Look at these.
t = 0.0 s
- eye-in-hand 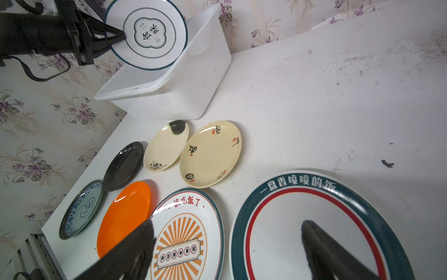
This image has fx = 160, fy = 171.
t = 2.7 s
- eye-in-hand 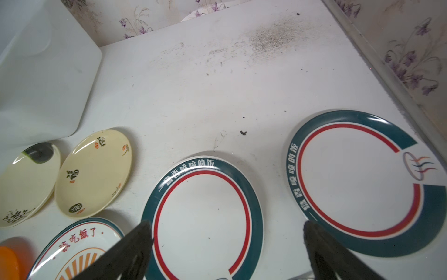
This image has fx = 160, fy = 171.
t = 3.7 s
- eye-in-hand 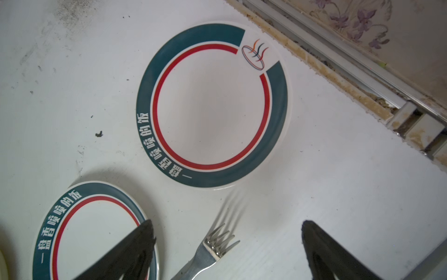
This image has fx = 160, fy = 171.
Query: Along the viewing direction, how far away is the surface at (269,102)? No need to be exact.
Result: 7 inches
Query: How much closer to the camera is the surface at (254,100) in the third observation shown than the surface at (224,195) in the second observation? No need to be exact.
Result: 2 inches
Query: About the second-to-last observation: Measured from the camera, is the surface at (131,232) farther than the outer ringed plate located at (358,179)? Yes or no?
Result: no
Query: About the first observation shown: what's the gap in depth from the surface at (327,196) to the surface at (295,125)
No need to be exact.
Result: 3 inches
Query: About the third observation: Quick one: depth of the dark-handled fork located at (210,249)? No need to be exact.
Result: 7 inches
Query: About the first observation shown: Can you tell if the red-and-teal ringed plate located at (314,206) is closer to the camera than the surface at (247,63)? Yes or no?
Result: yes
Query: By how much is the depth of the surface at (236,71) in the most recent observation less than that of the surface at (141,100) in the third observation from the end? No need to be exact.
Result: 10 inches
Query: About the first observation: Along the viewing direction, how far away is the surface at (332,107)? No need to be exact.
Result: 11 inches
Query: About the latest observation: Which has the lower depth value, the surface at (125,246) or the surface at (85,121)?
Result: the surface at (125,246)
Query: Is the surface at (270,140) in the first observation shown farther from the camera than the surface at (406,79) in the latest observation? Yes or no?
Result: yes
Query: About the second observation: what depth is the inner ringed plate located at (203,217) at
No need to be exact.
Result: 9 inches
